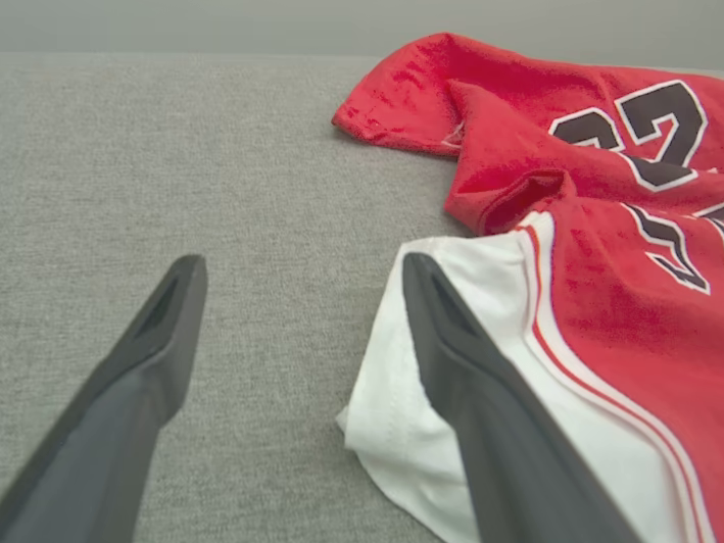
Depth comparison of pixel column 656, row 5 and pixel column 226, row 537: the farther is pixel column 656, row 5.
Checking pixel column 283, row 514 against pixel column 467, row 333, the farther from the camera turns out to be pixel column 283, row 514.
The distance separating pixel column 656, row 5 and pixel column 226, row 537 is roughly 0.79 m.
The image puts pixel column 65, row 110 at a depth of 0.26 m.
